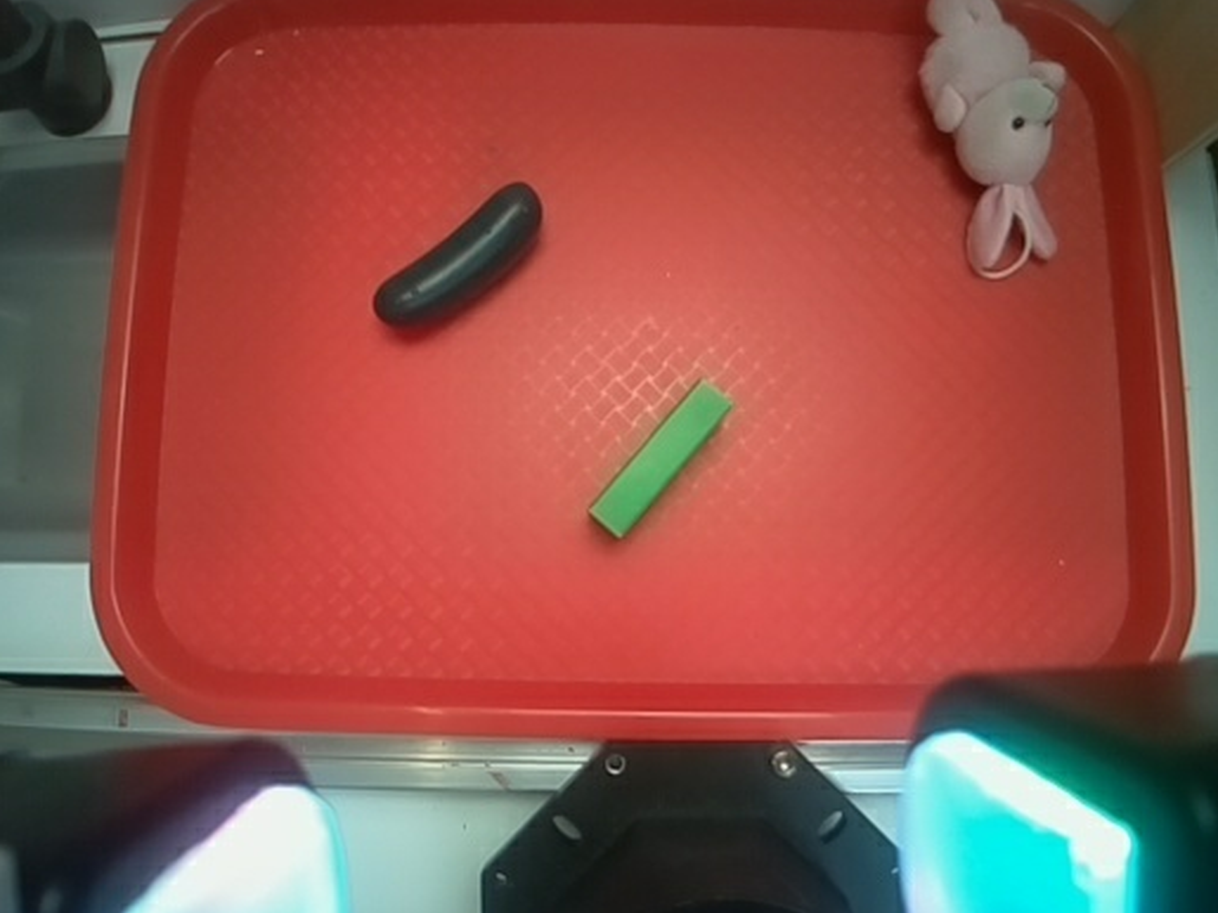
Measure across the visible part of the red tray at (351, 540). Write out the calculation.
Actual size ≈ 37.8 cm
Opposite edges: (110, 340), (1176, 362)
Size in the image = √((1176 − 110)² + (362 − 340)²) = 1066 px
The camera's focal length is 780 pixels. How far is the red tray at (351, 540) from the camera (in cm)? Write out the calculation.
Distance = focal length × actual size / size in the image = 780 × 37.8 / 1066 = 27.7 cm
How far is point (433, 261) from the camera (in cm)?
26.4
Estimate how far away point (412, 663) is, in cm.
26.9
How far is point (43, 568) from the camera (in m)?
0.28
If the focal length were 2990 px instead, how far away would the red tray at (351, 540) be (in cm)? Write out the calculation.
Distance = focal length × actual size / size in the image = 2990 × 37.8 / 1066 = 106.0 cm
